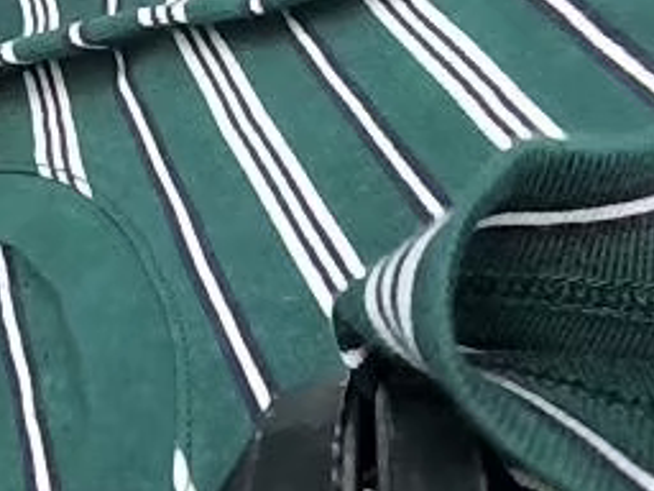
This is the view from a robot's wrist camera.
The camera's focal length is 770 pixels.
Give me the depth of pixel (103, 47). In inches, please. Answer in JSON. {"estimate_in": 8.0}
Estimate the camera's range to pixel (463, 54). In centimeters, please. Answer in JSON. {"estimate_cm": 16.1}
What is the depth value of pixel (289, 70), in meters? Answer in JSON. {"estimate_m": 0.176}
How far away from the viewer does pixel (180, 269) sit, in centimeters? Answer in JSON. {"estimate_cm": 15.1}
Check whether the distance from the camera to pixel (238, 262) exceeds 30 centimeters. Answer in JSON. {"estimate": false}
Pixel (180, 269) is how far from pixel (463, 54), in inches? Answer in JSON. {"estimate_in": 2.8}
